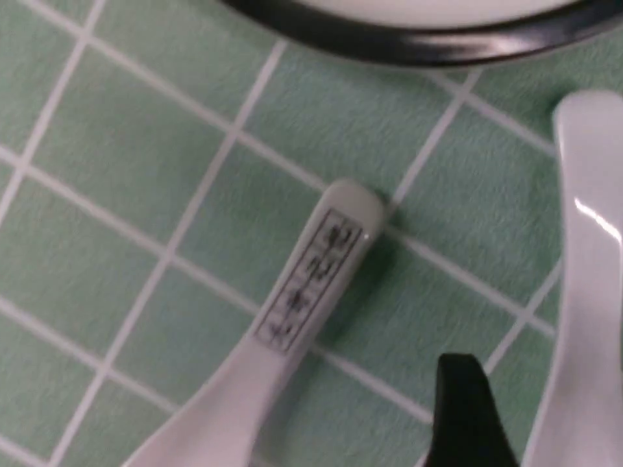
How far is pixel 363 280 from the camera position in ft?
0.543

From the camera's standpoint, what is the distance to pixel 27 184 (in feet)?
0.581

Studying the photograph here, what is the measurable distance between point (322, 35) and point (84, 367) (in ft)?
0.400

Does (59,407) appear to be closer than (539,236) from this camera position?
No

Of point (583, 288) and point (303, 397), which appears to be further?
point (303, 397)

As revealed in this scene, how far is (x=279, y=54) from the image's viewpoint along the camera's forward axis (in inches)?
6.25

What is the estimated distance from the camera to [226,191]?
16.8 centimetres

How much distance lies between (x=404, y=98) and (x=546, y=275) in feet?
0.202

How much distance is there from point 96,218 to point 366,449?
10.4 cm

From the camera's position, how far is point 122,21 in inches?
6.47

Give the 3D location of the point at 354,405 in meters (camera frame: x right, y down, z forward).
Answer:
(0.013, 0.051, 0.172)

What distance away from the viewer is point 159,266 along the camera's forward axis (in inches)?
6.88

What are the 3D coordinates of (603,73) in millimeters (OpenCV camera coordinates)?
(74, -41, 146)

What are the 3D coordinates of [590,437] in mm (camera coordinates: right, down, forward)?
(75, 55, 152)

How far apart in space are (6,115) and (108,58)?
3.5cm

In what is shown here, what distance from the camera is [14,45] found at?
171 mm

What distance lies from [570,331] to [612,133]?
53mm

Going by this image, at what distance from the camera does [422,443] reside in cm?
17.1

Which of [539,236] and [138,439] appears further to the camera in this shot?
[138,439]

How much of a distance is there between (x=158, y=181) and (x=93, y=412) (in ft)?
0.249

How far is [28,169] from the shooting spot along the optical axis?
0.579ft
